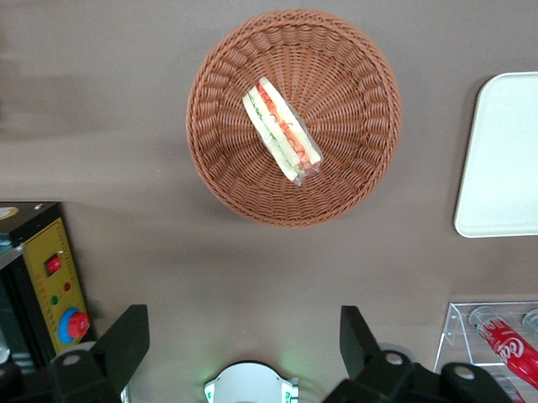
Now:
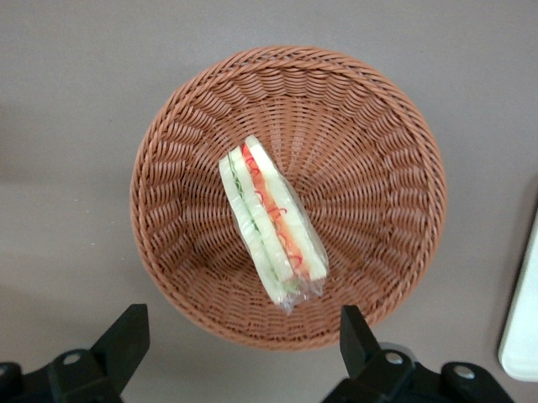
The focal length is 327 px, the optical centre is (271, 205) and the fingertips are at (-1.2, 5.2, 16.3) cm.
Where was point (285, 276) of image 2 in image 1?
[295, 162]
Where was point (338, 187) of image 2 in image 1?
[327, 108]
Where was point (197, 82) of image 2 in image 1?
[224, 43]
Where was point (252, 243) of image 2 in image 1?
[272, 147]
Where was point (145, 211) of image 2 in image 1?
[197, 138]
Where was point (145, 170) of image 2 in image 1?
[195, 109]
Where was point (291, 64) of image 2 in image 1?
[286, 23]
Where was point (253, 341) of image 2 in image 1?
[278, 221]
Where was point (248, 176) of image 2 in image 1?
[264, 105]
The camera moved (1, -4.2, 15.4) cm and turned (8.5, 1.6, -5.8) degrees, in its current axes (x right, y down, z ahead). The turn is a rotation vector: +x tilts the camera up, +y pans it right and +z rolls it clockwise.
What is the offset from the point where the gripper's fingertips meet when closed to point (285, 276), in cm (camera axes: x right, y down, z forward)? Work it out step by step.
Match in image 1: (295, 162)
Lens distortion: small
Corrected for the turn = (295, 162) rotated by (-8.5, -1.6, 5.8) degrees = (287, 213)
Disparity in y = 213 - 276 = -63 px
Pixels from centre = 213 - 205 = 8 px
Depth = (focal length * move down - pixels from centre * move ahead) / disparity = (327 * (-4.2) - 8 * 15.4) / (-63) = (-1373.4 - 123.2) / (-63) = -1496.6 / (-63) = 23.8 cm
Right of the camera = (x - centre x) * depth / focal length = (285 - 271) * 23.8 / 327 = 1.0 cm
Down from the camera = (y - centre y) * depth / focal length = (276 - 205) * 23.8 / 327 = 5.2 cm
Offset = (right, down, depth) - fingertips = (1.0, 5.2, 23.8) - (-1.2, 5.2, 16.3) = (2.2, 0.0, 7.5) cm
Between the fingers? no
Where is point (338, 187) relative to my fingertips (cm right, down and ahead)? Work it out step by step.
Match in image 1: (327, 108)
Lens distortion: small
Corrected for the turn = (327, 108) rotated by (-8.5, -1.6, 5.8) degrees = (323, 165)
Disparity in y = 165 - 187 = -22 px
Pixels from centre = 165 - 205 = -40 px
Depth = (focal length * move down - pixels from centre * move ahead) / disparity = (327 * (-4.2) - (-40) * 15.4) / (-22) = (-1373.4 - (-616)) / (-22) = -757.4 / (-22) = 34.4 cm
Right of the camera = (x - centre x) * depth / focal length = (338 - 271) * 34.4 / 327 = 7.0 cm
Down from the camera = (y - centre y) * depth / focal length = (187 - 205) * 34.4 / 327 = -1.9 cm
Offset = (right, down, depth) - fingertips = (7.0, -1.9, 34.4) - (-1.2, 5.2, 16.3) = (8.2, -7.1, 18.1) cm
Between the fingers? no
